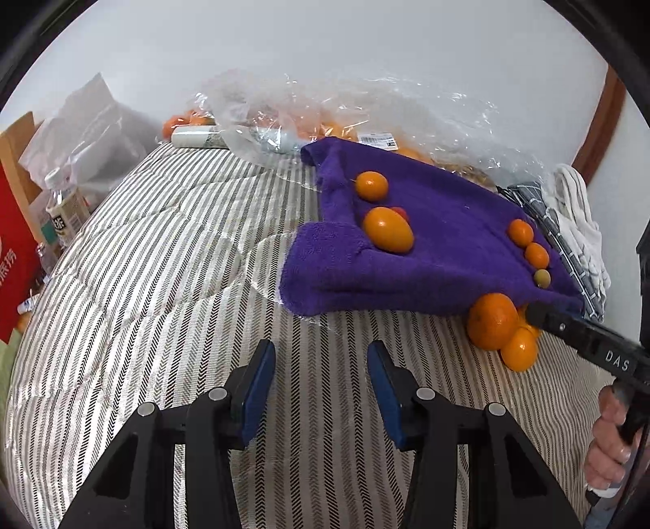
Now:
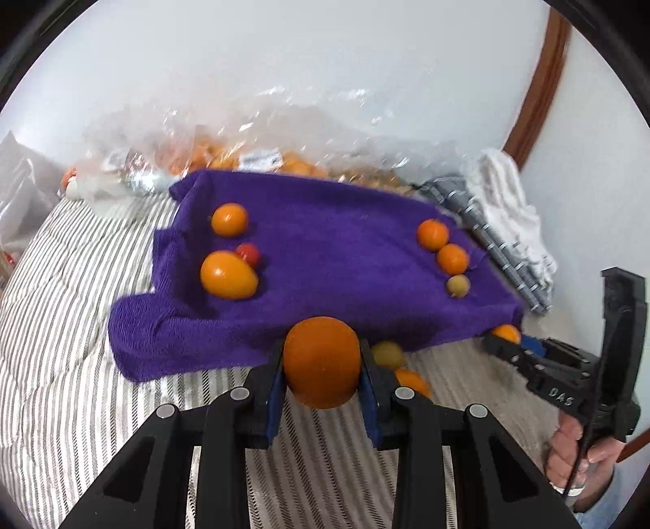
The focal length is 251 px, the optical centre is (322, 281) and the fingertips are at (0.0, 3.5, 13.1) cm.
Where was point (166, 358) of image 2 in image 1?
[344, 290]
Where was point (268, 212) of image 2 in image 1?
[396, 186]
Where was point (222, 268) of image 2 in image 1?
[384, 221]
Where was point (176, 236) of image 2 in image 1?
[343, 184]
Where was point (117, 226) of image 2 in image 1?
[243, 172]
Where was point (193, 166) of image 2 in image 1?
[317, 134]
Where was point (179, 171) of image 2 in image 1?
[307, 135]
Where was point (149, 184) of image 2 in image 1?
[275, 142]
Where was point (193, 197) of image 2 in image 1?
[338, 158]
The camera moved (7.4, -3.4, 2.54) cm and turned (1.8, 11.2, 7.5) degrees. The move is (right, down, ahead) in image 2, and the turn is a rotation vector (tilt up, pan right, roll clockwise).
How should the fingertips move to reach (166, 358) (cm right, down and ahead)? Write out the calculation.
In image 1: (344, 290)
Lens distortion: too large to triangulate
Depth by eye ~ 11.3 cm
Right of the camera ~ -8.5 cm
Down from the camera ~ 4.2 cm
From the fingertips = (right, down, depth) - fingertips = (-8.5, 4.2, 11.3) - (0.0, 3.5, 13.1) = (-8.5, 0.7, -1.8) cm
Between the fingers? no
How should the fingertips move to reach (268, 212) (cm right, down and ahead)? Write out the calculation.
In image 1: (396, 186)
Lens distortion: too large to triangulate
Depth by eye ~ 26.2 cm
Right of the camera ~ -5.8 cm
Down from the camera ~ -7.5 cm
From the fingertips = (right, down, depth) - fingertips = (-5.8, -7.5, 26.2) - (0.0, 3.5, 13.1) = (-5.8, -11.0, 13.1) cm
Between the fingers? no
